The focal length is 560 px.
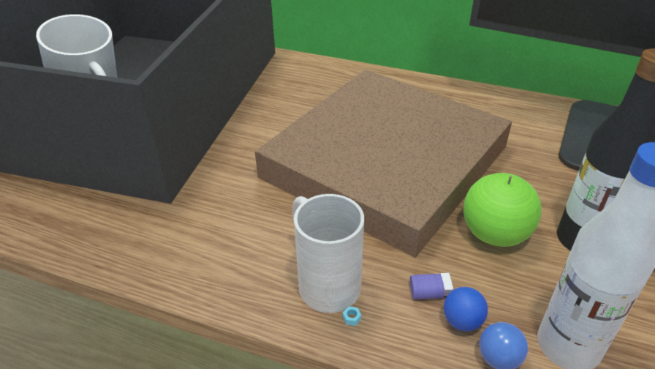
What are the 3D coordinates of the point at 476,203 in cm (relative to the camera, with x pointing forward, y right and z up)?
(60.1, 16.2, -2.0)

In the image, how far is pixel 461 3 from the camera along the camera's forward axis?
1042mm

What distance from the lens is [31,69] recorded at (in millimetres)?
608

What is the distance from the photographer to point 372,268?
0.61 meters

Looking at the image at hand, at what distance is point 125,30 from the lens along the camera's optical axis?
3.362 feet

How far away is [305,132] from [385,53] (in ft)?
1.66

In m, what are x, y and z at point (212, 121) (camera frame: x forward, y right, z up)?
(0.772, -0.160, 0.088)

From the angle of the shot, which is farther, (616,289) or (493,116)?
(493,116)

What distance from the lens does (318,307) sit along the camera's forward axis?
0.57 meters

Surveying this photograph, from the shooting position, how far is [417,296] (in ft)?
1.87

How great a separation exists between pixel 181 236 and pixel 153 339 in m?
1.01

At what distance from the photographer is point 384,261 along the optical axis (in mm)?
618

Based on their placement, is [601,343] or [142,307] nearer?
[601,343]

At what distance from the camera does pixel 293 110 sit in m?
0.85

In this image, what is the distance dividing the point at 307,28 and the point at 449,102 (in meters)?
0.52

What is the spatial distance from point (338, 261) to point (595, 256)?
0.22 metres

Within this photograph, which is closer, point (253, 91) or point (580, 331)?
point (580, 331)

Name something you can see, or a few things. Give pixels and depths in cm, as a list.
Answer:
- plug (430, 285): 56.9 cm
- ball (503, 345): 49.2 cm
- nut (351, 320): 55.0 cm
- mug (329, 260): 51.4 cm
